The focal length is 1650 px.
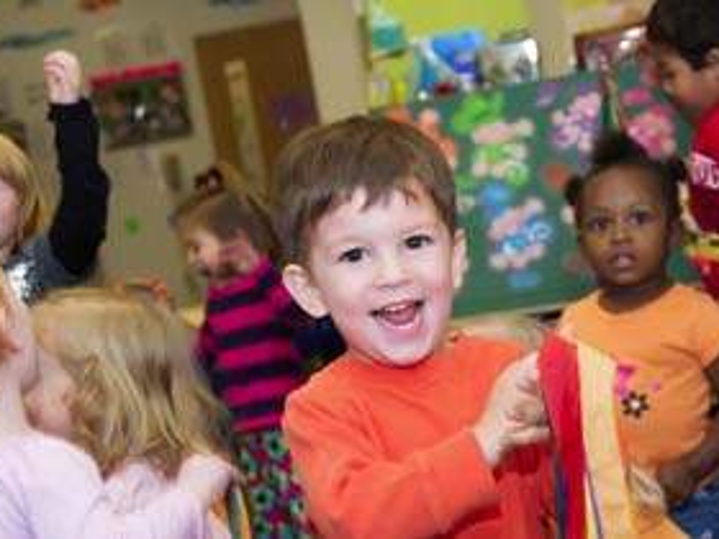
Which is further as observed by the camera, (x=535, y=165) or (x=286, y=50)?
(x=286, y=50)

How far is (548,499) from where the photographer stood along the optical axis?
183 centimetres

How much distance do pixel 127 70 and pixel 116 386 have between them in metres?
6.96

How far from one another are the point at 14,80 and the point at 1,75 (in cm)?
8

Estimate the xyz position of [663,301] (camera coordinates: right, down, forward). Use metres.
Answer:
(0.52, 0.06, 2.81)

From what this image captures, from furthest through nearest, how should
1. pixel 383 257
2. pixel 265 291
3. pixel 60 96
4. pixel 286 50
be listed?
1. pixel 286 50
2. pixel 265 291
3. pixel 60 96
4. pixel 383 257

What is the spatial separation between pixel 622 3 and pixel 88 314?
3.06m

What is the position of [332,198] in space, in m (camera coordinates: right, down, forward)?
(-0.03, -0.07, 1.70)

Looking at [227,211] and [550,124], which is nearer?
[227,211]

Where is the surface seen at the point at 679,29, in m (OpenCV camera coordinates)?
(0.60, -0.45, 3.10)

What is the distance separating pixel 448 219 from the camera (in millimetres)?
1760

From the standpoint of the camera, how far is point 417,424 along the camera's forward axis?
1736 millimetres

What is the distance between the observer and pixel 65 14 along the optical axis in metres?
9.25

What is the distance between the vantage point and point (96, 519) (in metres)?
2.02

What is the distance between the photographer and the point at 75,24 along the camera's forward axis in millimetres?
9249

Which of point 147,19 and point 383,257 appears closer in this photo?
point 383,257

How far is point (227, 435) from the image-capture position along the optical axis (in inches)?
105

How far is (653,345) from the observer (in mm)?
2763

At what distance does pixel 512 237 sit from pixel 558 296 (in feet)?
0.75

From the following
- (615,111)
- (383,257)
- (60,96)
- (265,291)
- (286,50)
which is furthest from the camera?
(286,50)

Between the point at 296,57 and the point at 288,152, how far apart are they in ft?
23.6

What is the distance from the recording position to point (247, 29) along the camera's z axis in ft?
29.6

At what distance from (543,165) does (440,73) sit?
1.48 feet
